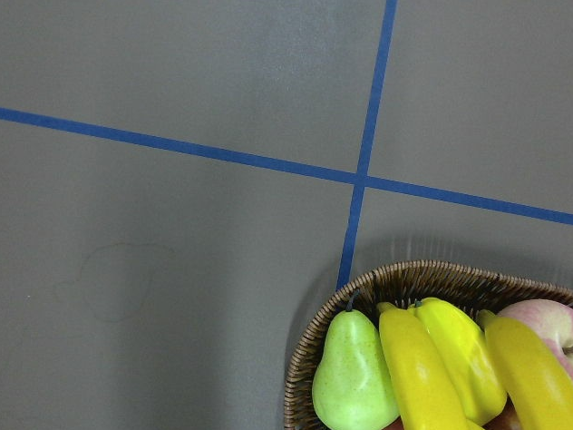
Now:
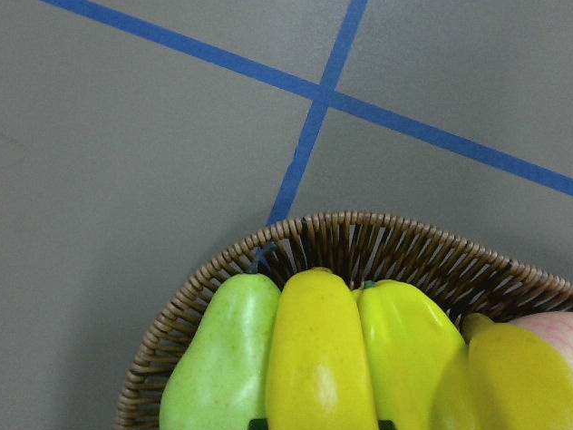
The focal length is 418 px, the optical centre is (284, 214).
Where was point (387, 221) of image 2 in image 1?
[423, 265]
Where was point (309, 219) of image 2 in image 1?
[376, 271]
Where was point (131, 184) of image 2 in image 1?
[246, 261]
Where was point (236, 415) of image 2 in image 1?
[365, 394]
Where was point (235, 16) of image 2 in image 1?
[293, 137]
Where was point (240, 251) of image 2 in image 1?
[339, 298]
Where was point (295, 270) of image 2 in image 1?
[369, 302]
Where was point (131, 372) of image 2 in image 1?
[288, 382]
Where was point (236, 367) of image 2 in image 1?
[358, 368]
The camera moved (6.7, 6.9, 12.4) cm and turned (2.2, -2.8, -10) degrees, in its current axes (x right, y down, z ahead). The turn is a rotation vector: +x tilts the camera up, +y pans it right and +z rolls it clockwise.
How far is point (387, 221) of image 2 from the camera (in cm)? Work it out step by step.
Match in image 1: (423, 265)
Lens distortion: small
With the camera's turn undone = (423, 265) rotated by (-2.2, 2.8, 10) degrees = (434, 308)
Parallax in y = 308 - 221 = 87 px
Pixels from centre = 308 - 214 = 94 px
Depth = (focal length * move down - pixels from centre * move ahead) / parallax = (418 * 6.9 - 94 * 12.4) / 87 = (2884.2 - 1165.6) / 87 = 1718.6 / 87 = 19.8 cm
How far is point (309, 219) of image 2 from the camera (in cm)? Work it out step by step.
Match in image 1: (376, 271)
Lens distortion: small
With the camera's turn undone = (376, 271) rotated by (-2.2, 2.8, 10) degrees = (385, 305)
Parallax in y = 305 - 219 = 86 px
Pixels from centre = 305 - 214 = 91 px
Depth = (focal length * move down - pixels from centre * move ahead) / parallax = (418 * 6.9 - 91 * 12.4) / 86 = (2884.2 - 1128.4) / 86 = 1755.8 / 86 = 20.4 cm
